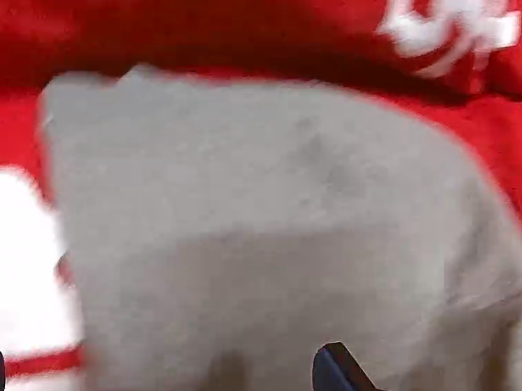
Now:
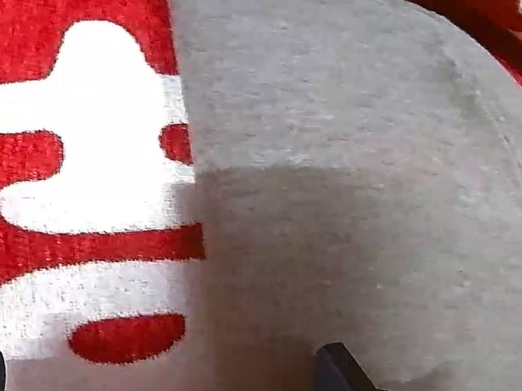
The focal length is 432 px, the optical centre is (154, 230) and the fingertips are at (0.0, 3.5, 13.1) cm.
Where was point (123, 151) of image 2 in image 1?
[27, 285]
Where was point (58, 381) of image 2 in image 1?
out of view
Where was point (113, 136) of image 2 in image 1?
[18, 273]
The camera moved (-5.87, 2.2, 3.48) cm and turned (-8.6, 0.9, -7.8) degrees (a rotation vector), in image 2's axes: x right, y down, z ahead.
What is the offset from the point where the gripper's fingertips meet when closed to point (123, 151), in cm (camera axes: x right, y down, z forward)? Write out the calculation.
Same point in image 1: (27, 285)
Lens distortion: small
Without the rotation = (27, 285) rotated by (8.6, -0.9, 7.8) degrees = (18, 202)
Shift in x = 18 - 123 = -105 px
Pixels from centre = 18 - 154 = -136 px
Depth = (focal length × move right - pixels from centre × move ahead) / shift = (432 × (-5.87) - (-136) × 3.48) / (-105) = (-2535.84 - (-473.28)) / (-105) = -2062.56 / (-105) = 19.6 cm
Right of the camera = (x - centre x) × depth / focal length = (123 - 154) × 19.6 / 432 = -1.4 cm
Down from the camera = (y - centre y) × depth / focal length = (151 - 230) × 19.6 / 432 = -3.6 cm
From the fingertips = (right, down, depth) - fingertips = (-1.4, -3.6, 19.6) - (0.0, 3.5, 13.1) = (-1.4, -7.1, 6.5) cm
Between the fingers? no
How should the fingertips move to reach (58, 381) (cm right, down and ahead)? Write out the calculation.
Same point in image 1: out of view, so can't triangulate
Estimated depth ≈ 17.3 cm
Right of the camera ≈ -4.1 cm
Down from the camera ≈ 6.4 cm
From the fingertips = (right, down, depth) - fingertips = (-4.1, 6.4, 17.3) - (0.0, 3.5, 13.1) = (-4.1, 2.9, 4.2) cm
Between the fingers? no
